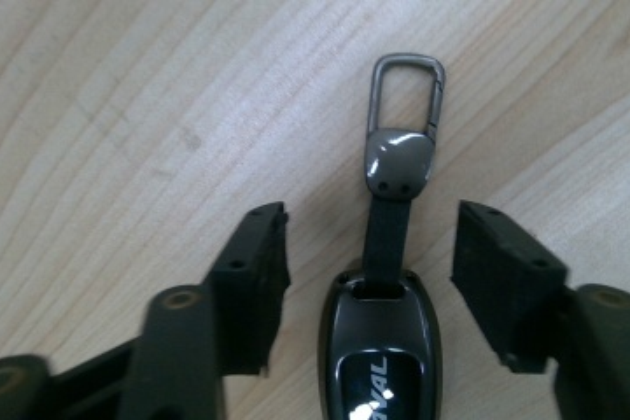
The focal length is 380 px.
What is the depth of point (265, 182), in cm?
12.8
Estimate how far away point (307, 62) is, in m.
0.117
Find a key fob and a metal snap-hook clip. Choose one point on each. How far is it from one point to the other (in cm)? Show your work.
Key fob: at (380, 338), depth ~ 12.0 cm
Metal snap-hook clip: at (401, 149), depth ~ 11.1 cm
Difference in the image plane ~ 5.8 cm
Depth difference = 12.0 - 11.1 = 0.9 cm
Distance = sqrt(difference in the image plane**2 + depth difference**2) = sqrt(5.8**2 + 0.9**2) = 5.9 cm
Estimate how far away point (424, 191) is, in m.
0.124
